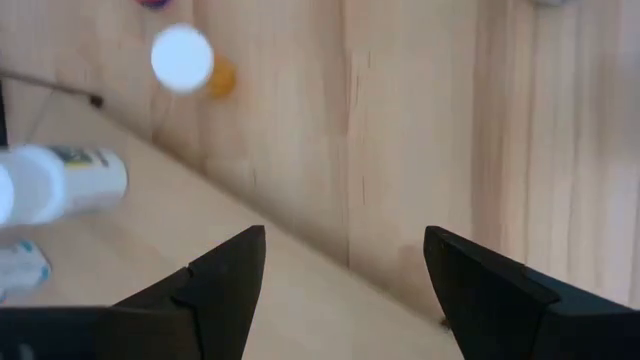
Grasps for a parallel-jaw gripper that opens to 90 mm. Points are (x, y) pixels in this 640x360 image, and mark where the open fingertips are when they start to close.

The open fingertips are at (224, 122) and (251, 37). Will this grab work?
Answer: No

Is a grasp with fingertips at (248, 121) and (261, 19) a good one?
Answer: No

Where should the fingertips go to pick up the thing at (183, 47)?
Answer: [[180, 104], [219, 33]]

